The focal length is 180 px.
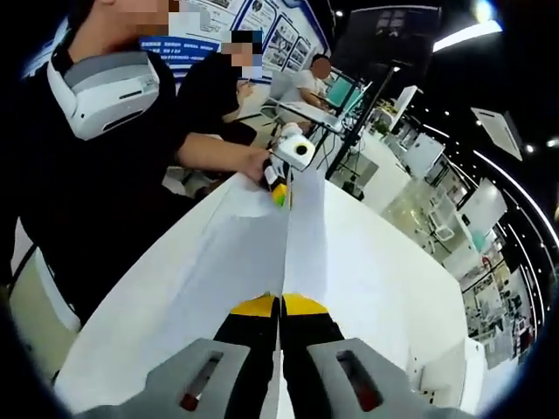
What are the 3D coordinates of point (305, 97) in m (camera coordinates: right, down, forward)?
(0.276, -1.198, 1.633)

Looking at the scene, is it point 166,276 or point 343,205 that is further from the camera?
point 343,205

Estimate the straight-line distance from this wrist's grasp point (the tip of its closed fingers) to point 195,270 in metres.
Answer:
0.183

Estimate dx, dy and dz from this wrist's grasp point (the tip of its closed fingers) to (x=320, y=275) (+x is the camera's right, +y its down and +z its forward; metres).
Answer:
(0.069, 0.065, 0.203)

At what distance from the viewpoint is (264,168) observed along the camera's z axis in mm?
365

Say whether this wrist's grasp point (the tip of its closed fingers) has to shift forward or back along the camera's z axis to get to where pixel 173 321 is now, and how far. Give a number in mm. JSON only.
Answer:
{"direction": "forward", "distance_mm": 53}

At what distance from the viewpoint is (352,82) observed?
1160 millimetres

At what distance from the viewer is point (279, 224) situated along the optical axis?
38.0 centimetres

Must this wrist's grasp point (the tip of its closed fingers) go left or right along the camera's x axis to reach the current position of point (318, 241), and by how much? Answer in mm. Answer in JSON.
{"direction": "right", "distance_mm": 75}

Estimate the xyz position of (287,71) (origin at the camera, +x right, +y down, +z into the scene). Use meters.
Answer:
(0.179, -2.792, 2.848)

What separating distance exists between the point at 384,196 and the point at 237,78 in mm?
1828

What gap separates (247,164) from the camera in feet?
1.393

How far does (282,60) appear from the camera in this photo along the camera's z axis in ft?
7.898

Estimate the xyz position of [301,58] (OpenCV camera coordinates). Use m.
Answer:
(0.496, -3.309, 2.917)

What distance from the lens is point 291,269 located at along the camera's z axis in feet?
1.036

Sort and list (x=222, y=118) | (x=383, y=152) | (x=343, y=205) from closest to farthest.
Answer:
1. (x=343, y=205)
2. (x=222, y=118)
3. (x=383, y=152)

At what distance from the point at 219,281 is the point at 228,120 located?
89.9 cm

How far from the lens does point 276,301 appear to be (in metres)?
0.104

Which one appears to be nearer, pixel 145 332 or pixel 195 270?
pixel 145 332

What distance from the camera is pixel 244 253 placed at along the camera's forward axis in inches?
11.87

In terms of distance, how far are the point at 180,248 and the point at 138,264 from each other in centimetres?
7.6

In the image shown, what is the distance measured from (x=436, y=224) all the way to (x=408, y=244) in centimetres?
271.4

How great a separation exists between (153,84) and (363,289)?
577 mm

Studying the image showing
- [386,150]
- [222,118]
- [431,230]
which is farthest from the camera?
[431,230]

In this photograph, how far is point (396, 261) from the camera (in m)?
0.457

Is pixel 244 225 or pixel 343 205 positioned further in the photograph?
pixel 343 205

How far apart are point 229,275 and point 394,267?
0.444 metres
